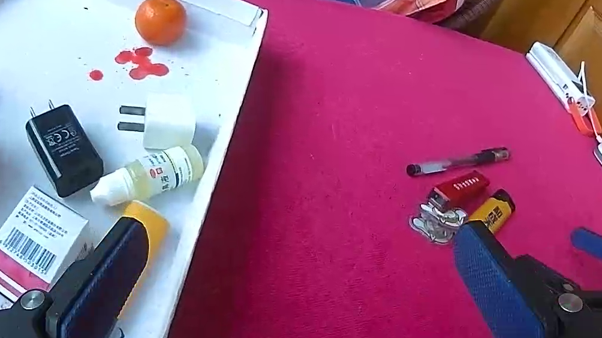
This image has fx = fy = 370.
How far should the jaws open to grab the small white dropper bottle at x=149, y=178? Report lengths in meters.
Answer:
0.020 meters
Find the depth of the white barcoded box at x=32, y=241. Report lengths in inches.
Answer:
4.4 inches
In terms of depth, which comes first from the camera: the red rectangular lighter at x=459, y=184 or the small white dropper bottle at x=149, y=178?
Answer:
The small white dropper bottle
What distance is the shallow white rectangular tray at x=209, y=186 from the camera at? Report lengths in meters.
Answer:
0.158 meters
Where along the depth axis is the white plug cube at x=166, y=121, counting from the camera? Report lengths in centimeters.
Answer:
19.0 centimeters
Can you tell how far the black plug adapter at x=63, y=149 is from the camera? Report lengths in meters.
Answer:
0.156 meters
